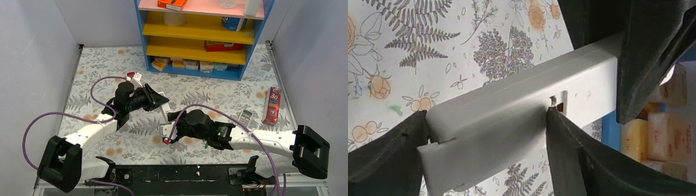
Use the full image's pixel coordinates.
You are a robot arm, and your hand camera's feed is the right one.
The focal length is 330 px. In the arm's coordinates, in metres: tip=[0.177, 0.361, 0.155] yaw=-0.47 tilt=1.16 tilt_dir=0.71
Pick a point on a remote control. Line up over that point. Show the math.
Remote control: at (506, 117)
Going straight down, the gripper lands at: (486, 117)
Gap right in the image ≈ -0.004 m
Gap up in the image ≈ 0.000 m
Image right, in the arm's axes = (cos(yaw), sin(yaw)) = (cos(-0.47), sin(-0.47)) = (0.892, -0.453)
Image up, in the arm's axes = (-sin(yaw), cos(yaw)) = (0.453, 0.892)
Move = gap right · image right + gap up · image up = -0.004 · (0.892, -0.453) + 0.000 · (0.453, 0.892) = (-0.004, 0.002) m
Goal = tip + move = (0.177, 0.361) + (-0.004, 0.002) = (0.173, 0.363) m
Length of the move = √((-0.004)² + 0.002²) = 0.004 m
Lined up already (within 0.02 m)? 0.004 < 0.02, so yes
